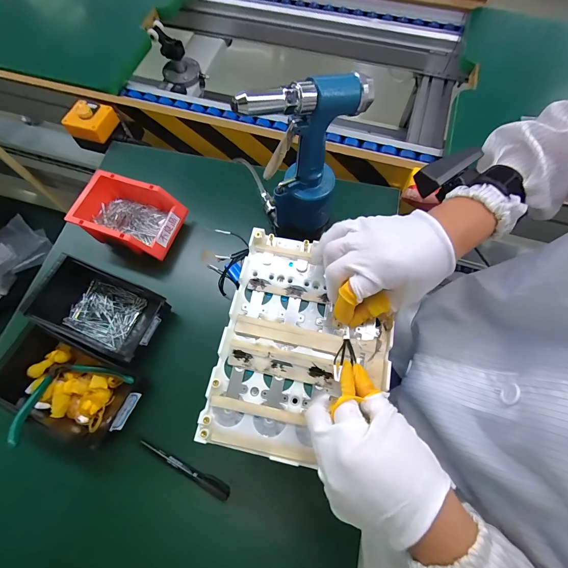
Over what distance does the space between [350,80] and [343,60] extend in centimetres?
73.9

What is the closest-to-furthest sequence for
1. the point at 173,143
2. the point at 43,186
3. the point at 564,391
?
1. the point at 564,391
2. the point at 173,143
3. the point at 43,186

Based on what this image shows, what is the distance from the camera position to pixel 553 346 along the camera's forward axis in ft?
0.853

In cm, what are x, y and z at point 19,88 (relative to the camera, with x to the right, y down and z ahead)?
(-64.0, -47.2, 71.6)

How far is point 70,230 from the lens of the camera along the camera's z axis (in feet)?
1.681

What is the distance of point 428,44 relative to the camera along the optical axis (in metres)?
0.790

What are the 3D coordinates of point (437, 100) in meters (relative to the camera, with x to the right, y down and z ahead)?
(0.474, -0.565, 0.913)

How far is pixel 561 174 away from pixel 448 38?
27.94 inches

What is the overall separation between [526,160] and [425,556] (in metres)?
0.367

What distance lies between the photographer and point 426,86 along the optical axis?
88.1 centimetres

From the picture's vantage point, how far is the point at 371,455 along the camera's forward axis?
8.41 inches

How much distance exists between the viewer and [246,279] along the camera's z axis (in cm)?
34.7

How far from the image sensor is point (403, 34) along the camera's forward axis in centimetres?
79.4

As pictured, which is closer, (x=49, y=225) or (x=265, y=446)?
(x=265, y=446)

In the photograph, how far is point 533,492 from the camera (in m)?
0.232

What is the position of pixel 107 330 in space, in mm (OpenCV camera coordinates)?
(-286, 76, 480)

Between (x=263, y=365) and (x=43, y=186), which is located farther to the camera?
(x=43, y=186)

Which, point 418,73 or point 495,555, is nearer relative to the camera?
point 495,555

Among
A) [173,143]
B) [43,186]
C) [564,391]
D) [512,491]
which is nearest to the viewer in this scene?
[564,391]

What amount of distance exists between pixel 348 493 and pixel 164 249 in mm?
437

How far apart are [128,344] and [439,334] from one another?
1.497ft

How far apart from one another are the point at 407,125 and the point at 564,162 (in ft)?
3.286

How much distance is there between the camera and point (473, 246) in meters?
0.295
